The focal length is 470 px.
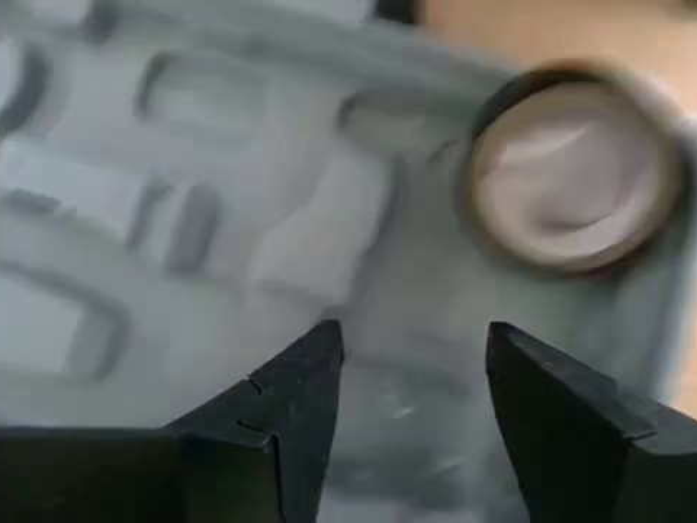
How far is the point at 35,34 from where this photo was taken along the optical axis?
132mm

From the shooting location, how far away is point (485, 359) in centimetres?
11.7

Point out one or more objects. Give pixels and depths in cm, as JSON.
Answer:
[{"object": "case", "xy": [111, 218], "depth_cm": 12.4}, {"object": "tape roll", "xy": [574, 167], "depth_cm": 10.6}]

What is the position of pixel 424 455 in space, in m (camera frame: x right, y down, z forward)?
(0.019, 0.049, 0.118)

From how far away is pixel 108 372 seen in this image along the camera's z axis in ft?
0.400

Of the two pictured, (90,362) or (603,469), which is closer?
(603,469)

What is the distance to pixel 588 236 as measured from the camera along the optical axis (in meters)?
0.107

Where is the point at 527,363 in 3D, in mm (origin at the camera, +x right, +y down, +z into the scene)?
(32, 18, 83)

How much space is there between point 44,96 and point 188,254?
61 millimetres

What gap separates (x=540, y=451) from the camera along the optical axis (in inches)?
3.06

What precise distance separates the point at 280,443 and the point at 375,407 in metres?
0.062

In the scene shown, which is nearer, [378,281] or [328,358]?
[328,358]

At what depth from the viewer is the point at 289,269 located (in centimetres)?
12.1

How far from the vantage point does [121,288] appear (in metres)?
0.123

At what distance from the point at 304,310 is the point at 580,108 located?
0.264 feet

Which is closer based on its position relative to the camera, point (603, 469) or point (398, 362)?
point (603, 469)

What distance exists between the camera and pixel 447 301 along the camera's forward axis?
12.1cm

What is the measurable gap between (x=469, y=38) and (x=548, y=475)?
0.111m
